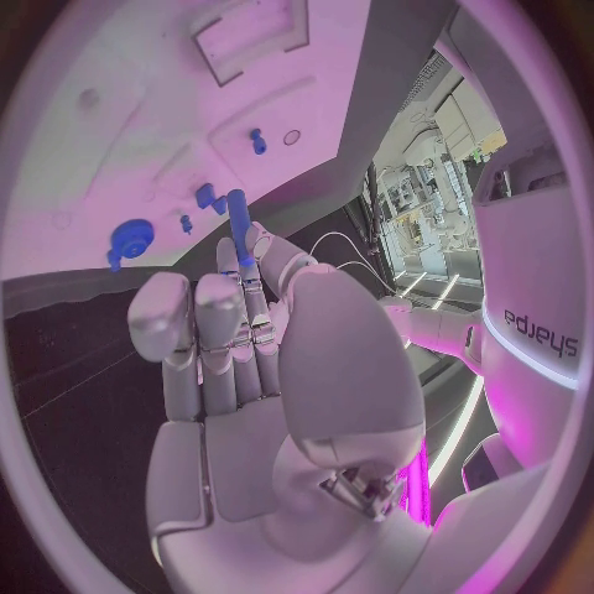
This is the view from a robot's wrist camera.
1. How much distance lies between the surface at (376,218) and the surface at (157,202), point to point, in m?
They're about 0.701m apart.
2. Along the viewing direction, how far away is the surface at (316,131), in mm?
About 183mm.
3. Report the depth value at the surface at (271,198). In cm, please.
31.8cm or so.
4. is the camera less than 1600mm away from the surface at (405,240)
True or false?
False.
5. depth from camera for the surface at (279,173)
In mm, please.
Roughly 244mm.
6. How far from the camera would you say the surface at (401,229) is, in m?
Looks like 2.863m.
